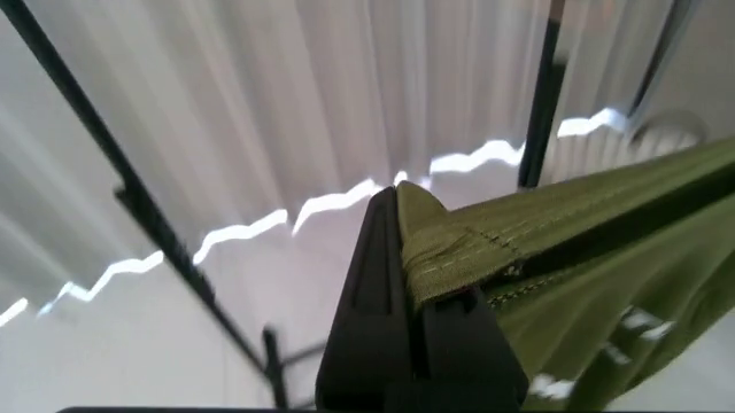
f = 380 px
| the spot at (648,41) camera distance | 1.52 m |
| the spot at (528,21)–the spot at (467,100) distance | 0.33 m |
| the spot at (252,142) distance to camera | 1.26 m |
| the spot at (67,233) farther than the spot at (176,263) by | 0.63 m |
